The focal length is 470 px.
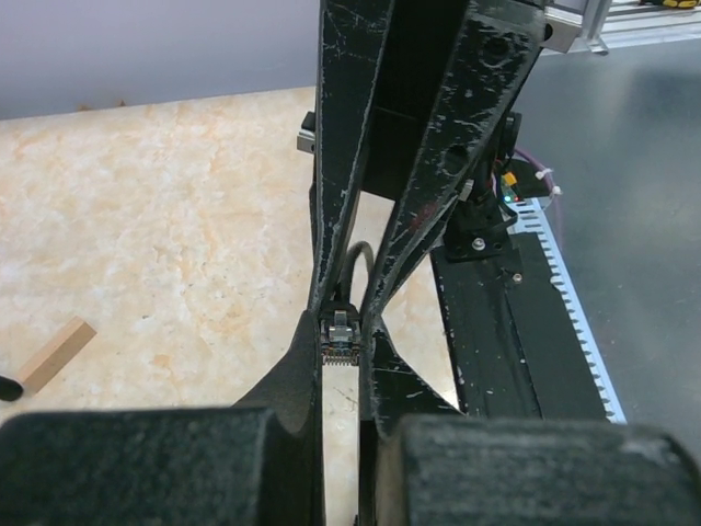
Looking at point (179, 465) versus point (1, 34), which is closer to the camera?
point (179, 465)

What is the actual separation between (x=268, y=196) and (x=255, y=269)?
4.22 inches

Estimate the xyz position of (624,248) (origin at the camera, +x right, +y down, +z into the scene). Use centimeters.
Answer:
(28.5, -1.5, 49.1)

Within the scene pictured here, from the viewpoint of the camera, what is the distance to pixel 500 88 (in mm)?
135

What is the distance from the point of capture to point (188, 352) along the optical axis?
462mm

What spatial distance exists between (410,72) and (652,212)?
0.486m

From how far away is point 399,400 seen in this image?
0.264ft

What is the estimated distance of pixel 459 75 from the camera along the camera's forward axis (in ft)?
0.446

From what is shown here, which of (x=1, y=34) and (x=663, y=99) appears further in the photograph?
(x=1, y=34)

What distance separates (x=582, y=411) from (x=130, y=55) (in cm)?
76.8

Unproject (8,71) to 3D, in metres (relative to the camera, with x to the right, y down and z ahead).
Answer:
(-0.537, -0.300, 0.728)

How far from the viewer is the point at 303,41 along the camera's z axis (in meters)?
0.726

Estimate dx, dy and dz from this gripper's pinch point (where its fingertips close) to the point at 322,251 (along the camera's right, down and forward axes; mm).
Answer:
(-8, -23, 10)

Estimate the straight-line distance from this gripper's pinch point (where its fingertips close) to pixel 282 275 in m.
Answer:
0.366

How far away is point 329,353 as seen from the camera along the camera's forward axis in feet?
0.353

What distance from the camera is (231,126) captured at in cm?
66.6

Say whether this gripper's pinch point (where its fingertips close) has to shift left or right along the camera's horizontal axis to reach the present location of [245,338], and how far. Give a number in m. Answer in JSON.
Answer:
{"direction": "left", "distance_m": 0.102}

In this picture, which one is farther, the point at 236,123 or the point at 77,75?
the point at 77,75

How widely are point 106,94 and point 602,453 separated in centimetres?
89.9

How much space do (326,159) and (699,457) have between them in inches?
15.87

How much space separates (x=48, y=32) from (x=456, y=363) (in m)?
0.737

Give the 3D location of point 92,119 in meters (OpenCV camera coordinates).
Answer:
(-0.387, -0.214, 0.701)

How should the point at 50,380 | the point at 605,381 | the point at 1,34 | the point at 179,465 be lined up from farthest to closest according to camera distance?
the point at 1,34 → the point at 50,380 → the point at 605,381 → the point at 179,465

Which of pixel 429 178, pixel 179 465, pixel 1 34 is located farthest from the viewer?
pixel 1 34

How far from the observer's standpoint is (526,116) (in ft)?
2.051

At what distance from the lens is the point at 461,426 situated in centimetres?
3.3

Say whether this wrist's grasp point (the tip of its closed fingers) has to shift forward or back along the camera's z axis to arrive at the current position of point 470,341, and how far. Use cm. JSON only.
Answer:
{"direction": "forward", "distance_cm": 29.7}
